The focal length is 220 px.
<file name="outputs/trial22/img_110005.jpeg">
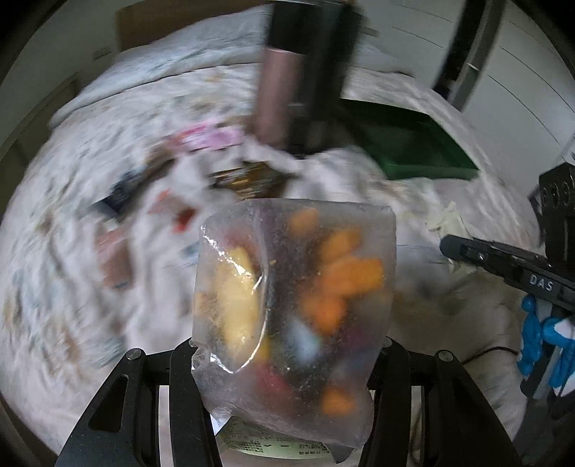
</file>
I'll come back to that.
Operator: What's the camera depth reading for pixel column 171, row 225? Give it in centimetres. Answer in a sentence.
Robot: From the viewpoint of this photo, pixel column 171, row 225 is 21.8 cm away.
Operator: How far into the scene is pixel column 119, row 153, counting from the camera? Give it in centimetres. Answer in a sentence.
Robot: Pixel column 119, row 153 is at a depth of 27.2 cm.
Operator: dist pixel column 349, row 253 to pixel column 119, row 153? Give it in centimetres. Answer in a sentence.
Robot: From pixel column 349, row 253 to pixel column 119, row 153 it is 40.2 cm.
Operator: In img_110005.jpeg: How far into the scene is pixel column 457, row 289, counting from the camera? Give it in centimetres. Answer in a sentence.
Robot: Looking through the camera, pixel column 457, row 289 is about 21.5 cm away.
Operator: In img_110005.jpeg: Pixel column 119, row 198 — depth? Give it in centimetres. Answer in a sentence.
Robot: Pixel column 119, row 198 sits 21.0 cm from the camera.
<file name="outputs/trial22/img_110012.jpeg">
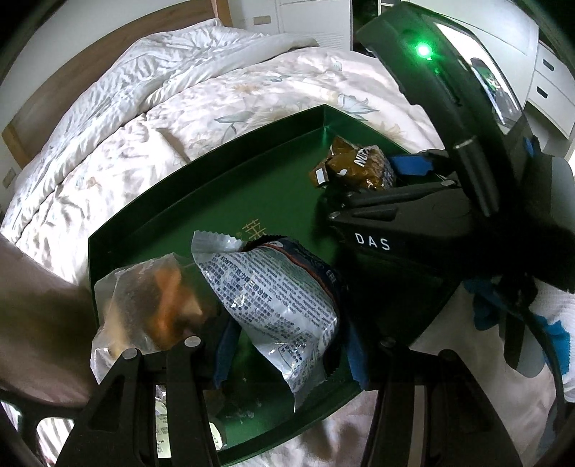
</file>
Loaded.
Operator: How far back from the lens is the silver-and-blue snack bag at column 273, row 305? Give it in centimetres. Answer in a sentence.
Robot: Looking through the camera, the silver-and-blue snack bag at column 273, row 305 is about 8.6 cm away.
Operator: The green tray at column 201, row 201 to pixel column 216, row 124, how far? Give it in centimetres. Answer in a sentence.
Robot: In the real scene, the green tray at column 201, row 201 and pixel column 216, row 124 are separated by 15.5 cm, point to point.
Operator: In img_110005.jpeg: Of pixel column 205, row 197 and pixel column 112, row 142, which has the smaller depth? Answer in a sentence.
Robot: When pixel column 205, row 197 and pixel column 112, row 142 are compared by distance to the camera, the closer is pixel column 205, row 197.
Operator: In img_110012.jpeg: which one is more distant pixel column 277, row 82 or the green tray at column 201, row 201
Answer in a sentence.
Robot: Ranking pixel column 277, row 82 and the green tray at column 201, row 201 by depth, the farther comes out as pixel column 277, row 82.
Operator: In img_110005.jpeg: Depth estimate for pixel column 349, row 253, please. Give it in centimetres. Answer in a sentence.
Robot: The estimated depth of pixel column 349, row 253 from the camera is 6.6 cm.
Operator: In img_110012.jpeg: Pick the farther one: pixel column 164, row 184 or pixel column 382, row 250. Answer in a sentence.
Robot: Of pixel column 164, row 184 and pixel column 382, row 250, the one with the larger depth is pixel column 164, row 184.
